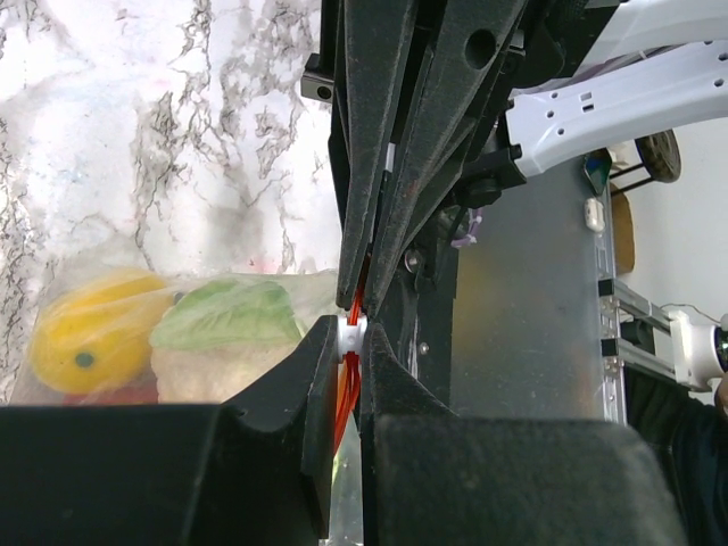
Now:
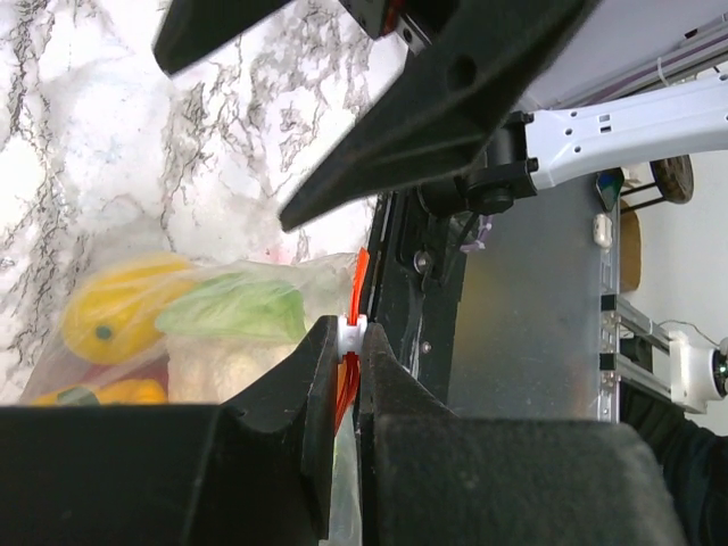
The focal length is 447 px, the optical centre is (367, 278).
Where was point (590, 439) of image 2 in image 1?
on the gripper
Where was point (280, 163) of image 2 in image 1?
[258, 170]
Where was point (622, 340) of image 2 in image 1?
[623, 324]
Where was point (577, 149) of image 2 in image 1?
[560, 131]
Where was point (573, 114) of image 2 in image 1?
[554, 95]
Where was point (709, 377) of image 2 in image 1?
[712, 354]
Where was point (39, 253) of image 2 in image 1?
[5, 282]
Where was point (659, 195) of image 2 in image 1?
[647, 175]
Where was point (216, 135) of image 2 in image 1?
[189, 146]
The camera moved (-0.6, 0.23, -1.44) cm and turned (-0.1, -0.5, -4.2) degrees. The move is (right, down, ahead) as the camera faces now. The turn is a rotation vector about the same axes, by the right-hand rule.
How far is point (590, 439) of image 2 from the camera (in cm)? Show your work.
In image 1: it moves with the camera, so can't triangulate
Depth ≈ 3.3 cm
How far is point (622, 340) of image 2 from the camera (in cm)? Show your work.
In image 1: (623, 324)
Lens distortion: small
With the camera's turn undone = (623, 324) rotated by (0.1, 0.5, 4.2) degrees = (624, 342)
Parallax in x = 624 - 622 = 2 px, too small to triangulate
Depth ≈ 85.2 cm
